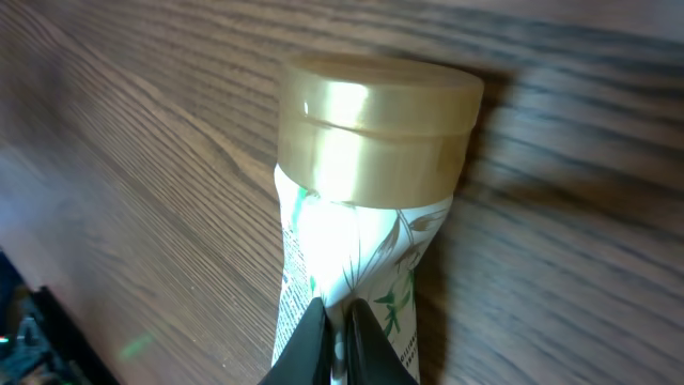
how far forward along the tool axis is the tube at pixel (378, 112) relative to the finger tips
1.3 centimetres
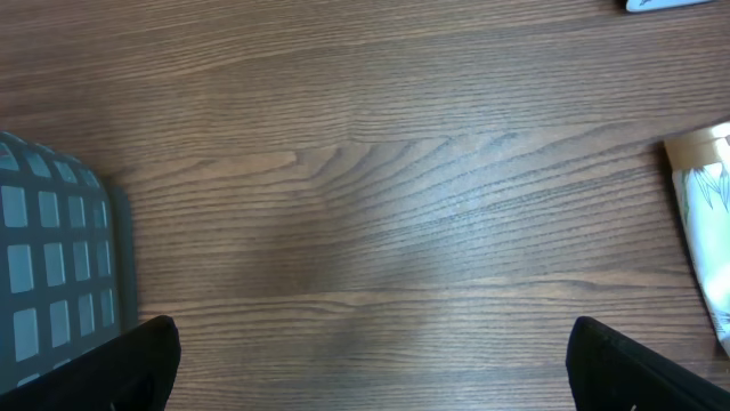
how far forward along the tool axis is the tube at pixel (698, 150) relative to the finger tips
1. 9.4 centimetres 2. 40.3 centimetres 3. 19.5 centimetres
3
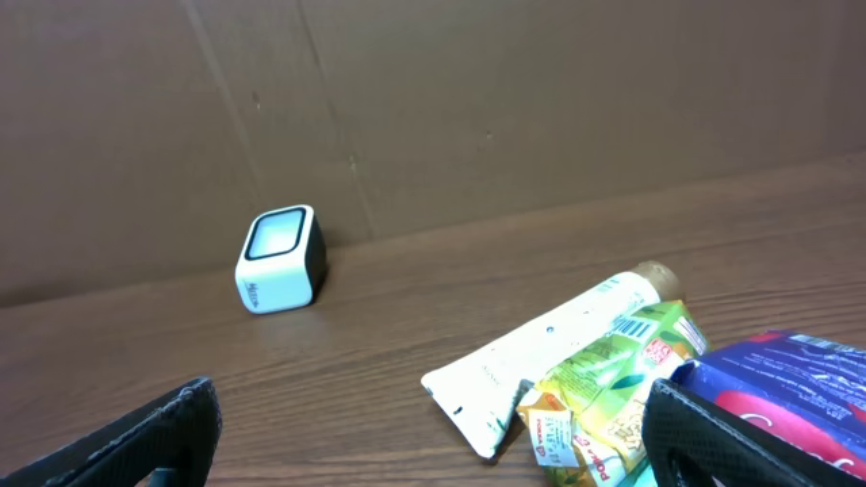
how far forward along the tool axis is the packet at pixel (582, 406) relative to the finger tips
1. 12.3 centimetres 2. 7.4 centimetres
1
